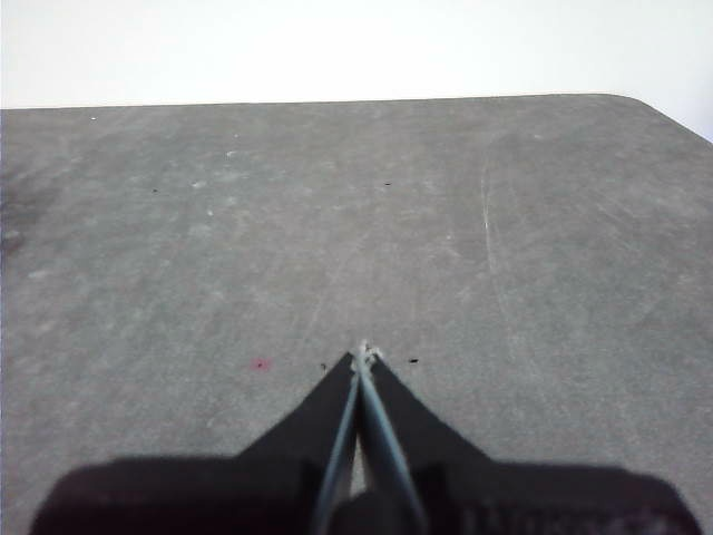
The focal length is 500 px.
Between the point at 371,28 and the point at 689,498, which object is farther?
the point at 371,28

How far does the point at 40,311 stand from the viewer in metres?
0.336

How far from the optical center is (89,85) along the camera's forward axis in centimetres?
68.5

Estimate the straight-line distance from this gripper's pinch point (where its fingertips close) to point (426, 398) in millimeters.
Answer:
149

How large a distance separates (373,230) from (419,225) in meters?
0.040

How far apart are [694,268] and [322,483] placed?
1.266 ft

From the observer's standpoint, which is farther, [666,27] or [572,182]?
[666,27]

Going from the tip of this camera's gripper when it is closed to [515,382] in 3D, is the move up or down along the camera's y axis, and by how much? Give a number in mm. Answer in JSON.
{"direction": "down", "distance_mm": 39}

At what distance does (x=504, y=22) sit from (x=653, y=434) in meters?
0.573

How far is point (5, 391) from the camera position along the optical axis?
0.915ft

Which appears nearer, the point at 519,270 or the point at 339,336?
the point at 339,336

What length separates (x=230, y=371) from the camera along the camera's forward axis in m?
0.290

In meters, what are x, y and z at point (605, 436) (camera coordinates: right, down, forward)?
(0.119, 0.085, 0.251)

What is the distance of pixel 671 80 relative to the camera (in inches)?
27.75

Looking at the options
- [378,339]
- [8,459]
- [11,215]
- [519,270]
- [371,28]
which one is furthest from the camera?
[371,28]

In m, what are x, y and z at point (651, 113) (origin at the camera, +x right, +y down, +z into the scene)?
(0.379, -0.203, 0.669)

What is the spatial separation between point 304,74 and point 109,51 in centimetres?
25.3

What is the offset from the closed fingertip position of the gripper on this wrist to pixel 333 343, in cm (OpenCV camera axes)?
(-1.9, 2.2, 17.4)

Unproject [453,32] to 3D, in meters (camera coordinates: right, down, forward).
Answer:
(0.116, -0.307, 0.664)

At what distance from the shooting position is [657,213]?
438mm

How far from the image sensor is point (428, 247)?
1.303 ft

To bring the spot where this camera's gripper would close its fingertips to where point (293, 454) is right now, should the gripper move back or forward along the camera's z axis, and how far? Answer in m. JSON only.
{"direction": "back", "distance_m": 0.054}

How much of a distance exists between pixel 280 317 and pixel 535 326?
164 mm

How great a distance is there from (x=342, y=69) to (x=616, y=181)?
0.384 m

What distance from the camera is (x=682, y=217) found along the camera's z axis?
0.429 meters

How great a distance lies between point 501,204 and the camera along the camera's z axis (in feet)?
1.498

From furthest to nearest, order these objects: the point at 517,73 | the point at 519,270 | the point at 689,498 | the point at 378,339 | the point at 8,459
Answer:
1. the point at 517,73
2. the point at 519,270
3. the point at 378,339
4. the point at 8,459
5. the point at 689,498
